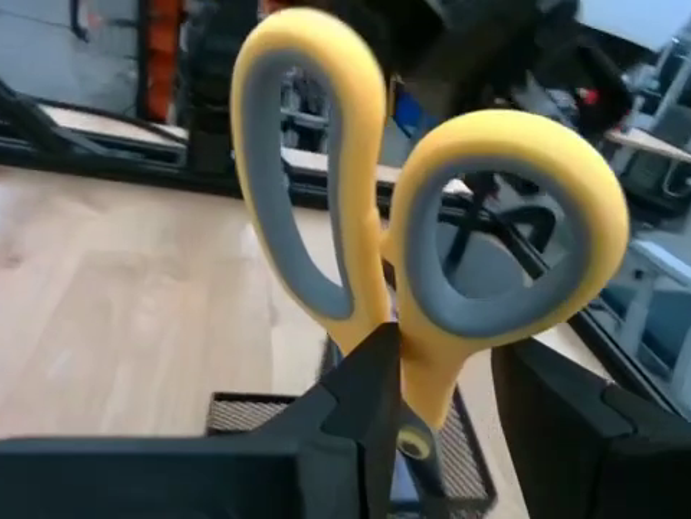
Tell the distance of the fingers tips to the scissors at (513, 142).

5 centimeters.

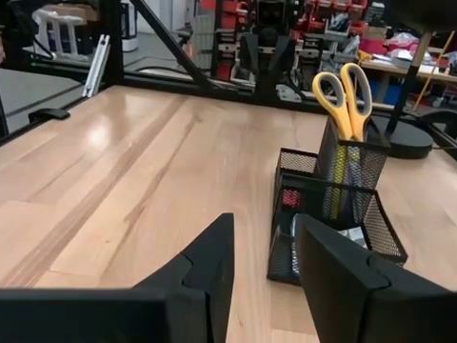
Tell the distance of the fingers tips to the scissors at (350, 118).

25 centimeters.

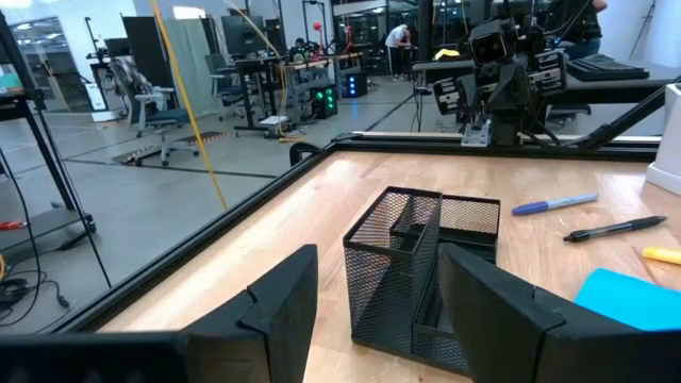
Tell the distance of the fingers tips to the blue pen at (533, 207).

43 centimeters.

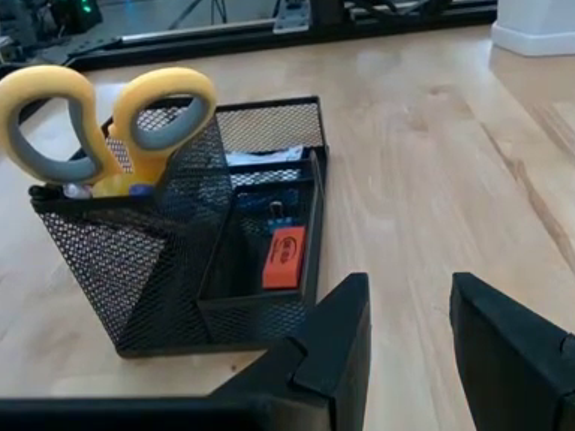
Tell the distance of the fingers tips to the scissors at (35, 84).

15 centimeters.

